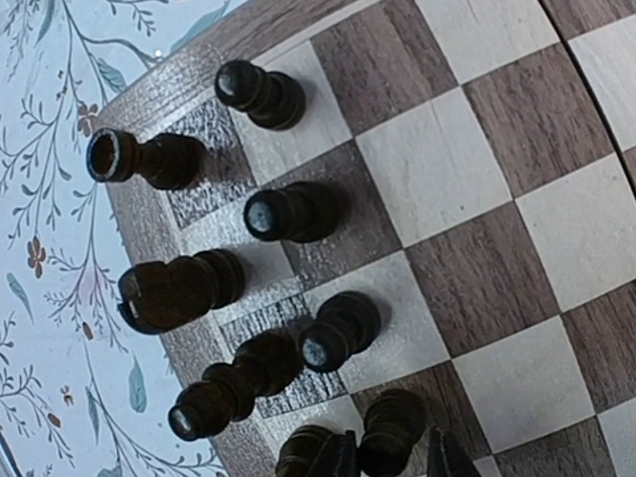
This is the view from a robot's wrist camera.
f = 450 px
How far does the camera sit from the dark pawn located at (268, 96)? I'd say 9.9 cm.
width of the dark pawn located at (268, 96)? 1.1 cm
